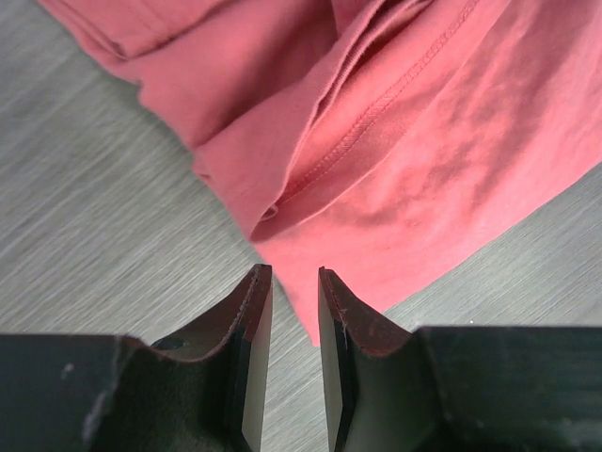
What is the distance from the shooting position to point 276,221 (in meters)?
0.159

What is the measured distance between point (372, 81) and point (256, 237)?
0.078 metres

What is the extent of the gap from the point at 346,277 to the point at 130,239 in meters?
0.119

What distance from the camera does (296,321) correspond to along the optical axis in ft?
0.804

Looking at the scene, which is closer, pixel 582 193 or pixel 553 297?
pixel 582 193

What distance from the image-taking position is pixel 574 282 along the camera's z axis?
29.6 centimetres

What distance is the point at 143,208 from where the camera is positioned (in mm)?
191

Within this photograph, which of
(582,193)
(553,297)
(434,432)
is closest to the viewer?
(434,432)

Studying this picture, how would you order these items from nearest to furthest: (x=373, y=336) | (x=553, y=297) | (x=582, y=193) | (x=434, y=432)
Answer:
(x=434, y=432)
(x=373, y=336)
(x=582, y=193)
(x=553, y=297)

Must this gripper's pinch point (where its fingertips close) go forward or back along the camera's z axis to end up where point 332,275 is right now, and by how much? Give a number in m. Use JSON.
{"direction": "back", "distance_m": 0.020}

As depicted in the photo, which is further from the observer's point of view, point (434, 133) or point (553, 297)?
point (553, 297)

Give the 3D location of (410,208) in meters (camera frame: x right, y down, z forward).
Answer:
(0.056, -0.010, 0.192)

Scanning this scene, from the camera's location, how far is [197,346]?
0.231 feet

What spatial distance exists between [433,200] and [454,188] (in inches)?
0.49

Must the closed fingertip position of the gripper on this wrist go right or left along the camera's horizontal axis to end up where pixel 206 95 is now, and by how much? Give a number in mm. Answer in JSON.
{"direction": "left", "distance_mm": 37}

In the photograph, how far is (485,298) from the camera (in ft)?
0.914

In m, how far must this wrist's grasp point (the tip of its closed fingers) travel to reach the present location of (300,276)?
0.053

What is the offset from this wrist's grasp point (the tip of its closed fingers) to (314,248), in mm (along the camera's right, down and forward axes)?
(10, -8, 46)

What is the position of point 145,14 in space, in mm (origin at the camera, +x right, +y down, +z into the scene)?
(-62, -85, 146)

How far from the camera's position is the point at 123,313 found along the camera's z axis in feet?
0.697

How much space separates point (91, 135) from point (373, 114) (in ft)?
0.426

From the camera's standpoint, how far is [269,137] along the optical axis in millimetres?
141

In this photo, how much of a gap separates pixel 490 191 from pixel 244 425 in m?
0.172

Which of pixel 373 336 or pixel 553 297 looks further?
pixel 553 297

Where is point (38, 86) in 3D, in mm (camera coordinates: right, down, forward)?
(-115, -62, 159)

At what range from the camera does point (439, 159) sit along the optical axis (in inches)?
7.38

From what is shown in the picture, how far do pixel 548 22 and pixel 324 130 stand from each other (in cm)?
12.3
